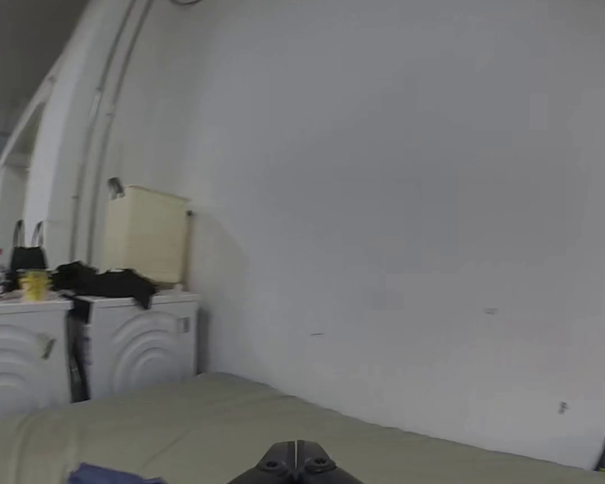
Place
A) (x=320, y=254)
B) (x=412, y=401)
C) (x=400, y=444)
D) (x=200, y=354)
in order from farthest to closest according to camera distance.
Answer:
(x=200, y=354) → (x=320, y=254) → (x=412, y=401) → (x=400, y=444)

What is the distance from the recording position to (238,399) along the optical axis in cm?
106.9

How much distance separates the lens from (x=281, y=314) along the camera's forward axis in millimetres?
1365

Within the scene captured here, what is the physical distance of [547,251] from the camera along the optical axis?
2.887 ft

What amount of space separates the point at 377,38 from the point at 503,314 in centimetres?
128.5

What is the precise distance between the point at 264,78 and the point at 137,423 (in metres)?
1.677

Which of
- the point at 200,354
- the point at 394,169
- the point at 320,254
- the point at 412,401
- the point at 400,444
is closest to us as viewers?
the point at 400,444

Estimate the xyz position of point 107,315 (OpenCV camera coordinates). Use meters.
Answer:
(-0.733, 0.245, 1.029)

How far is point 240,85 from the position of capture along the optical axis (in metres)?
1.684

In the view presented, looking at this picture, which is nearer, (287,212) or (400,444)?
(400,444)

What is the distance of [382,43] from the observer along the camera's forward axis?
129.0 cm

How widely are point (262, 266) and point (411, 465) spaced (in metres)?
1.026

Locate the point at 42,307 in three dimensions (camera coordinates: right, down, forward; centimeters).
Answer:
(-86.1, 17.0, 81.4)

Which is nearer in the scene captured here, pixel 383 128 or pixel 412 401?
pixel 412 401

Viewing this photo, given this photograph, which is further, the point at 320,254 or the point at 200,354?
the point at 200,354

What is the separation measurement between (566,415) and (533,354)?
0.266m

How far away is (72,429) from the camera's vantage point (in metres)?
0.637

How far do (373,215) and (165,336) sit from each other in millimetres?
1011

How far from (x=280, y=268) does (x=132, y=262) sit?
697 mm

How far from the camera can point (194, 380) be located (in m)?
1.183

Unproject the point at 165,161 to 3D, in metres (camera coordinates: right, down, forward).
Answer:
(-0.880, -0.559, 1.962)

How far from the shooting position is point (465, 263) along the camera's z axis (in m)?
1.020

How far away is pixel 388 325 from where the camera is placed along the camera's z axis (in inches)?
44.16
